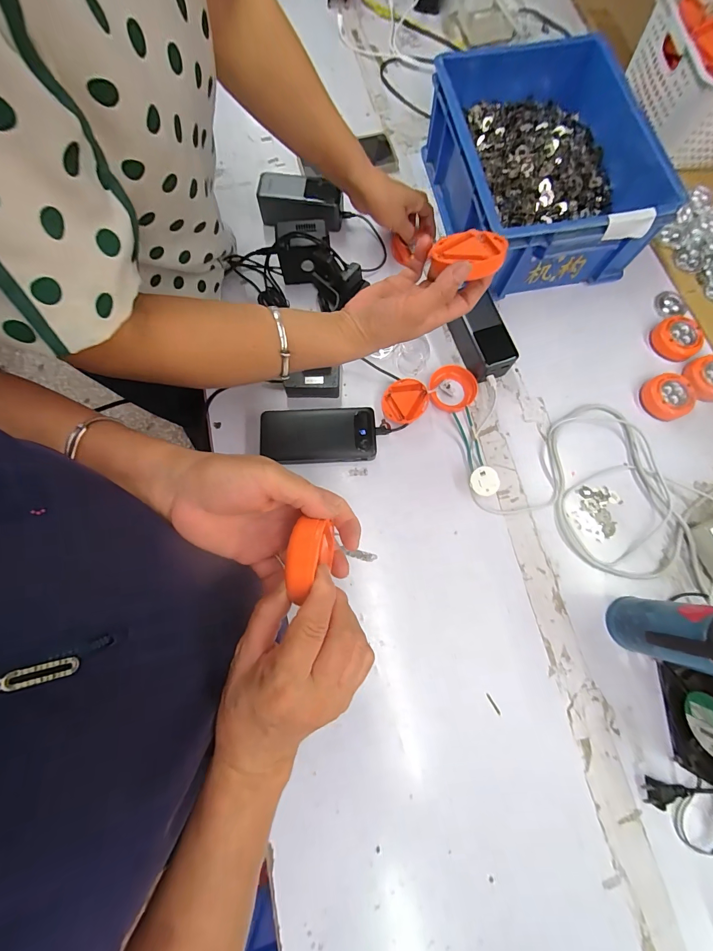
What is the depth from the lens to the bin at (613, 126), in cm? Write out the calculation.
Edges: (553, 39), (553, 287)
Real size parallel to the image plane ≈ 38.4 cm
Apparent size = 287 - 39 = 248 px
Focal length ≈ 360 px
Depth = focal length · real size / apparent size = 360 · 38.4 / 248 = 55.7 cm
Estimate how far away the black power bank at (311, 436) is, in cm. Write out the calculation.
Edges: (259, 438), (376, 434)
Real size parallel to the image plane ≈ 16.1 cm
Apparent size = √((376 - 259)² + (438 - 434)²) = 117 px
Depth = focal length · real size / apparent size = 360 · 16.1 / 117 = 49.5 cm
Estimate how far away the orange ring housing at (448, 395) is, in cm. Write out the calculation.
Edges: (427, 388), (478, 388)
Real size parallel to the image plane ≈ 7.4 cm
Apparent size = 478 - 427 = 51 px
Depth = focal length · real size / apparent size = 360 · 7.4 / 51 = 52.2 cm
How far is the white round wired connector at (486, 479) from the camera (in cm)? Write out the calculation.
Edges: (484, 465), (484, 497)
Real size parallel to the image plane ≈ 4.4 cm
Apparent size = 497 - 465 = 32 px
Depth = focal length · real size / apparent size = 360 · 4.4 / 32 = 49.5 cm
